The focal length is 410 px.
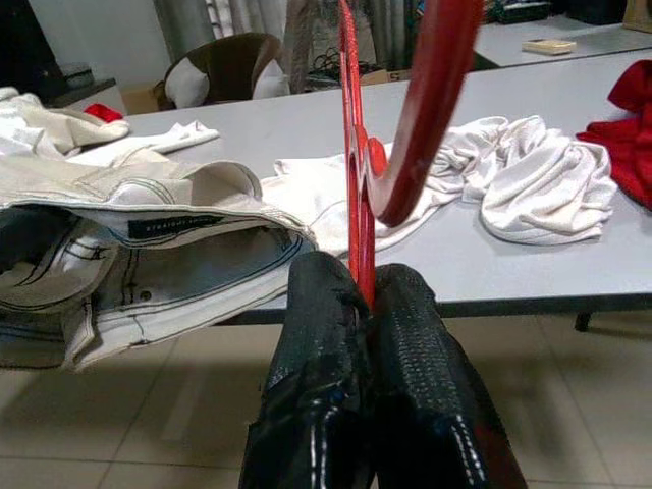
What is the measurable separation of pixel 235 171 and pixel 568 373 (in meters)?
0.960

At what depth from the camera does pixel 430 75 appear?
64 millimetres

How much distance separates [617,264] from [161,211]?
0.358 metres

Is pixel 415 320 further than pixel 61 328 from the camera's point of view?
No

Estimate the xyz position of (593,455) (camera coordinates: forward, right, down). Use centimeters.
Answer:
(82.5, 53.6, 43.5)

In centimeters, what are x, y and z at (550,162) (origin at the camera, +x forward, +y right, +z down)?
(41.1, 22.4, -7.8)

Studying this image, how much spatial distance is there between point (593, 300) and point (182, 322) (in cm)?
32.5

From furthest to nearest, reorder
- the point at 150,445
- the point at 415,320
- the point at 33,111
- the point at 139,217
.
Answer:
the point at 150,445 > the point at 33,111 > the point at 139,217 > the point at 415,320

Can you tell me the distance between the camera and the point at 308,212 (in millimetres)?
457

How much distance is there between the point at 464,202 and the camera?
44.1cm

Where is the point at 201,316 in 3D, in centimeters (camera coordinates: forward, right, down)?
(33.8, -10.4, 6.3)

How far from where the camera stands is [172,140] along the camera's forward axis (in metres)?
0.717

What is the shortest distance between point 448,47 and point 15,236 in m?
0.314

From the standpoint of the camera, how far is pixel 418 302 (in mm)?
74

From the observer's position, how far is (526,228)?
0.377 meters

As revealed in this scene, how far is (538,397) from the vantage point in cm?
93.2

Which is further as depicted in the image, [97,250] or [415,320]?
[97,250]

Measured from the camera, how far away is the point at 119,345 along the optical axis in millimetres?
327

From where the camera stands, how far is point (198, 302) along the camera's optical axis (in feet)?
1.138

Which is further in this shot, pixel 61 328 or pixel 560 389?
pixel 560 389

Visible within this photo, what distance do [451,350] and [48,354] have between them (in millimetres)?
378

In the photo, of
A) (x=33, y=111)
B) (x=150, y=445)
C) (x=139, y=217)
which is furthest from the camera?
(x=150, y=445)

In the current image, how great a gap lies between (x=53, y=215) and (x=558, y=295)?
38.4cm
